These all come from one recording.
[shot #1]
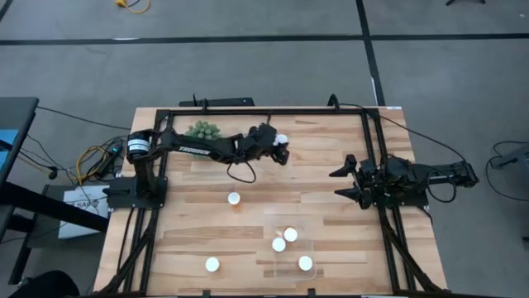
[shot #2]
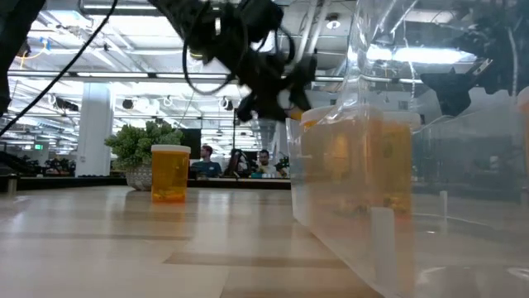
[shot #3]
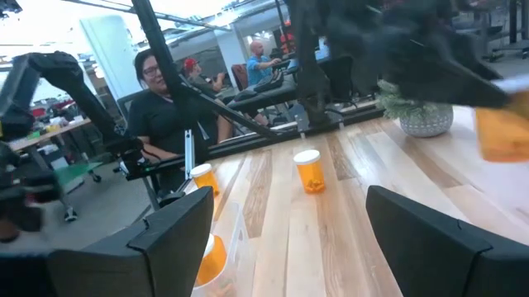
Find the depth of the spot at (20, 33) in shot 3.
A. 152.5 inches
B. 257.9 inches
A.
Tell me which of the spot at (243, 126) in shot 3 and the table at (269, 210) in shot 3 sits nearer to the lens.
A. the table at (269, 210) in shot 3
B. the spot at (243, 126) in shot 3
A.
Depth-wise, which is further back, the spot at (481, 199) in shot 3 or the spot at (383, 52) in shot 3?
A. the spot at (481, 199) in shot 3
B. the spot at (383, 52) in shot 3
A.
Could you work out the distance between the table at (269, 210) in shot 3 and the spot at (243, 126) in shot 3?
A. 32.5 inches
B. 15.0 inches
B.
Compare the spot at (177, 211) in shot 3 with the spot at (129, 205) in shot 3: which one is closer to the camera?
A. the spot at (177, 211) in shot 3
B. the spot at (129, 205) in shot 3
A.
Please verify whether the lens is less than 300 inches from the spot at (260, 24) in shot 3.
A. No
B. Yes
B.
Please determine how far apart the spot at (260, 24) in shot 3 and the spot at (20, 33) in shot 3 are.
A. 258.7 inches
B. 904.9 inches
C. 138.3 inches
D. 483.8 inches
C.
